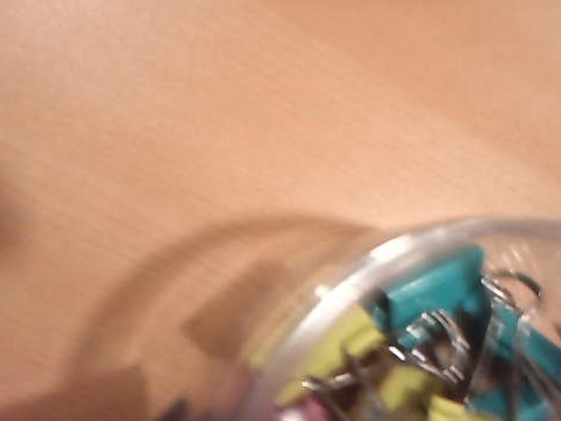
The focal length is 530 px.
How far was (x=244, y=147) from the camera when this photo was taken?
138mm

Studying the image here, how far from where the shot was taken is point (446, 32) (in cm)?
15.1

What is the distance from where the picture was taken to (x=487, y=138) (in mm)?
150

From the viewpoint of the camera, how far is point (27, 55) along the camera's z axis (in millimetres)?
133

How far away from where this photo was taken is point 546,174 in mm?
152

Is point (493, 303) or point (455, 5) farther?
point (455, 5)

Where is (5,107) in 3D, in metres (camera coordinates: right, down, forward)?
(-0.064, -0.024, 0.131)

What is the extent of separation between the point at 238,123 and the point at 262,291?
0.143ft

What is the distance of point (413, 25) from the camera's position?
5.88 inches

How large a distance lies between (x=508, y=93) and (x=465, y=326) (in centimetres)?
7.5

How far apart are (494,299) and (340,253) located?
0.04 m

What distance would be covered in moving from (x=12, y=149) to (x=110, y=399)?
6.3 cm

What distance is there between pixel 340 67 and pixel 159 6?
0.05 meters

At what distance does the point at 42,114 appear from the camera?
132mm

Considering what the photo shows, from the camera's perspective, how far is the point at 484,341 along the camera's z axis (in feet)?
0.38

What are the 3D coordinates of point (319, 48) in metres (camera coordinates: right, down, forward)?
(0.011, -0.044, 0.144)

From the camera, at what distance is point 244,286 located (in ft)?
0.44

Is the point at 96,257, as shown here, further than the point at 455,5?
No

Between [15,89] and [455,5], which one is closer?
[15,89]

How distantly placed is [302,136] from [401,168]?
0.03 m

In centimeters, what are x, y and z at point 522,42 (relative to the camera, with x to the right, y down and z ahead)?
(7.2, -5.0, 15.5)
